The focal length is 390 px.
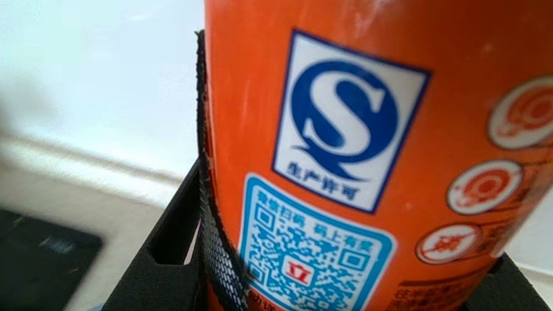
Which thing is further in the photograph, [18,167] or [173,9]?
[18,167]

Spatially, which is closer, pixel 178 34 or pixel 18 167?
pixel 178 34

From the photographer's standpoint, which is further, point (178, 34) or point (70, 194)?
point (70, 194)

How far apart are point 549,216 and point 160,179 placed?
0.394 meters

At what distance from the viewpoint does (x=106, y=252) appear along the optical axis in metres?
0.403

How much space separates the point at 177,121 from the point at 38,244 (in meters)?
0.203

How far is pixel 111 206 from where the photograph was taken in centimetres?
45.2

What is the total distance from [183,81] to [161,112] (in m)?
0.051

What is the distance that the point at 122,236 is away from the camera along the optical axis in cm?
42.0

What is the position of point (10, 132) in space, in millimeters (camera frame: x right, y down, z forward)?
(-316, -27, 456)

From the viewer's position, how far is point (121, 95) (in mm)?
391

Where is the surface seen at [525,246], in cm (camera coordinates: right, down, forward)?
(24.6, 9.0, 37.8)

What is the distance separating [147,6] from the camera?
318 mm

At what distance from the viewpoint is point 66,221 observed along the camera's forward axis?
429 mm

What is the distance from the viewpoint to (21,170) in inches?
18.71

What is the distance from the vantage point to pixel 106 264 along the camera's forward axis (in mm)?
393

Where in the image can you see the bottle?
(369, 158)

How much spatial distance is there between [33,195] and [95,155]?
0.285ft
